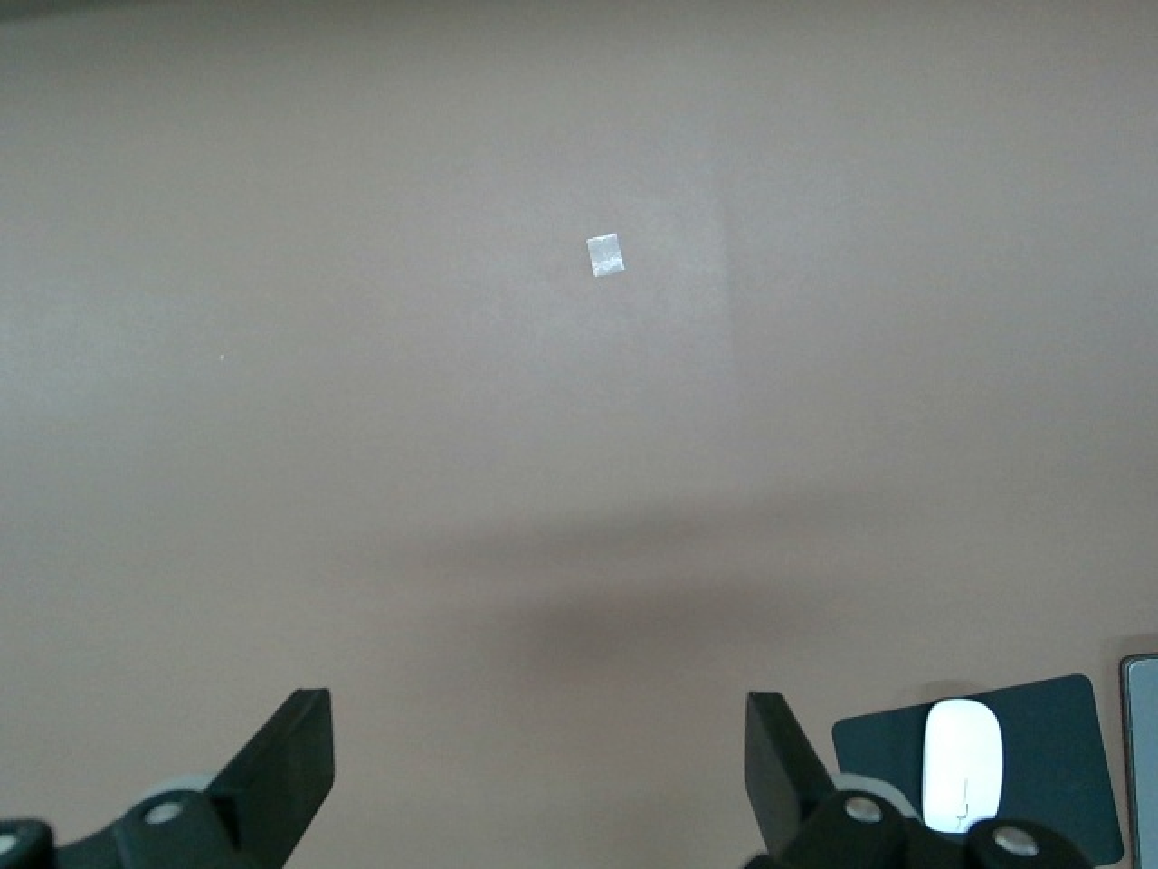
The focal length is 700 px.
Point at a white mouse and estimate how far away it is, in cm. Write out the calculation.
Pixel: (963, 732)
Endpoints: (923, 765), (1001, 765)
Apparent size = 1001 - 923 = 78 px
True size ≈ 5.8 cm
Distance = focal length * true size / apparent size = 700 * 5.8 / 78 = 52.1 cm
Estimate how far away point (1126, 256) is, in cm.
51.6
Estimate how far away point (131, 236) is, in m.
0.572
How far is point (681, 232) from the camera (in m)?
0.539
